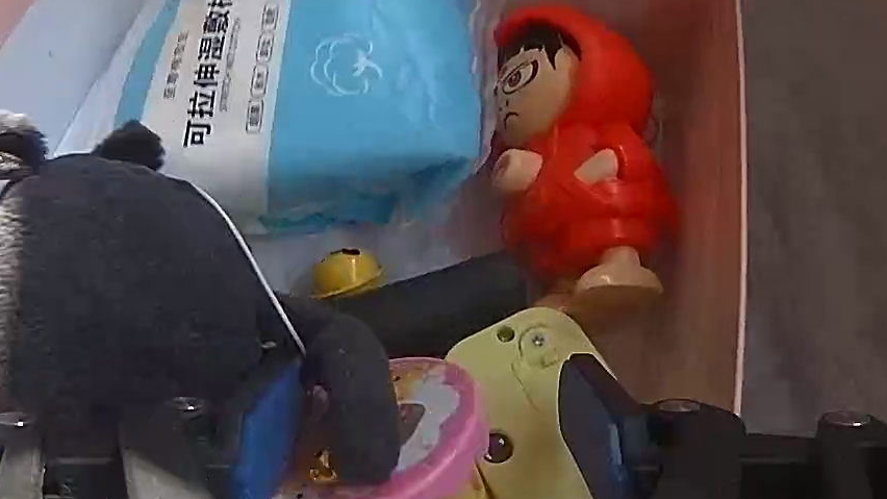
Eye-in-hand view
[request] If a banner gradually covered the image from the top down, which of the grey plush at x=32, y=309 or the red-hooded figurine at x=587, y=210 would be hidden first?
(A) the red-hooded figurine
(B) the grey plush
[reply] A
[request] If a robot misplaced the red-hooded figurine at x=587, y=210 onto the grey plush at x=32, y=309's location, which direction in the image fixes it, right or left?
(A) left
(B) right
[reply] B
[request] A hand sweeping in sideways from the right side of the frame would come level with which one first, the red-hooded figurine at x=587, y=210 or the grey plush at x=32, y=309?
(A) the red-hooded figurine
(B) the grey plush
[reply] A
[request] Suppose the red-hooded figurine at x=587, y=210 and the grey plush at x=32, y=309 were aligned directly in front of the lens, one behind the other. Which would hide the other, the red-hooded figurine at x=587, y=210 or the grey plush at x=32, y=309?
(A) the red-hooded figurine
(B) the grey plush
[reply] B
